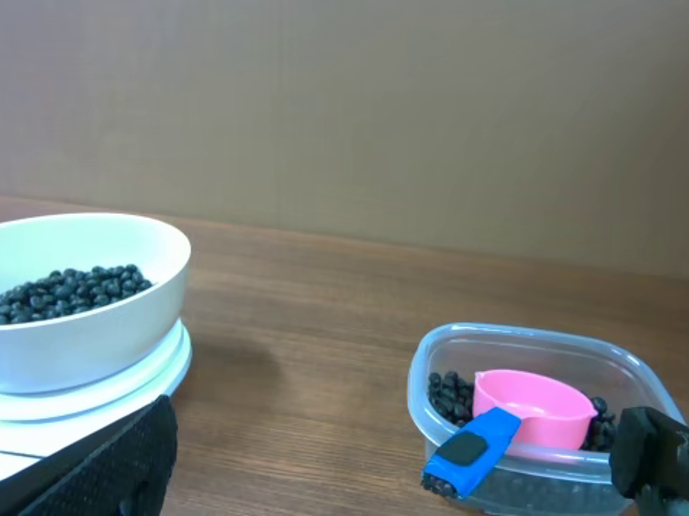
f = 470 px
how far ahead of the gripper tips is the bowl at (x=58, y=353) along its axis The bowl at (x=58, y=353): 0.141 meters.
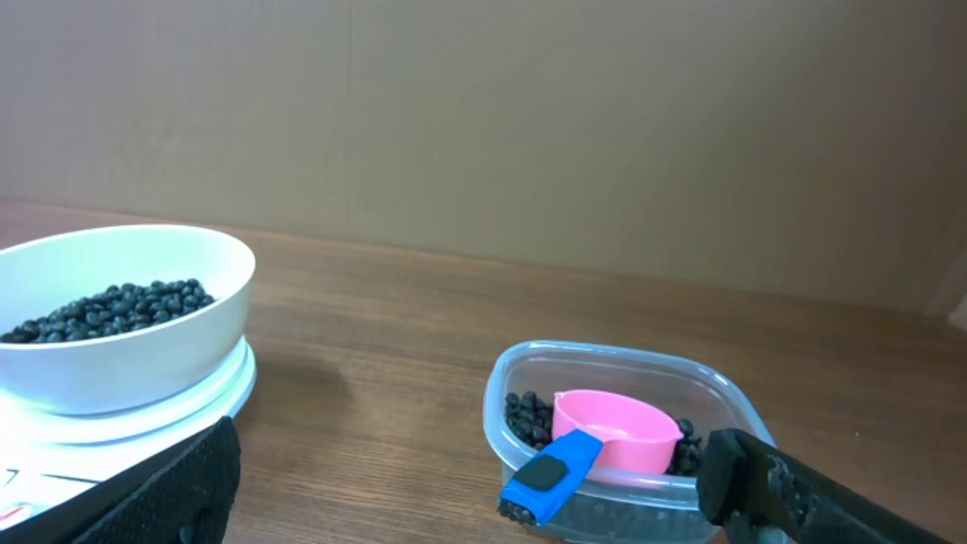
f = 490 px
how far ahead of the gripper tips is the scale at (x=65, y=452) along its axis The scale at (x=65, y=452): 0.135 meters.
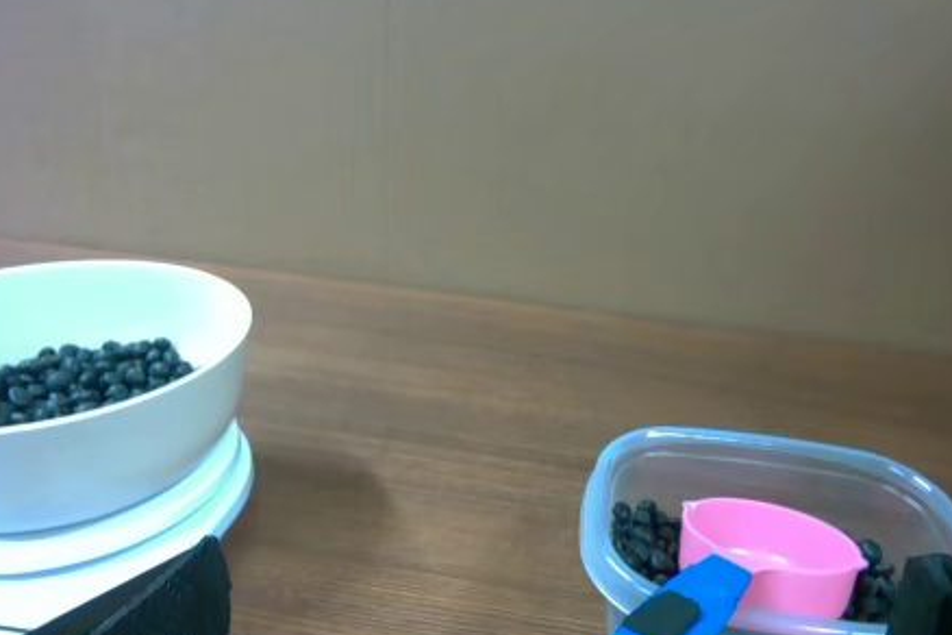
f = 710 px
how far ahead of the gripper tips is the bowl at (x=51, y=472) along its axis The bowl at (x=51, y=472): 0.141 meters.
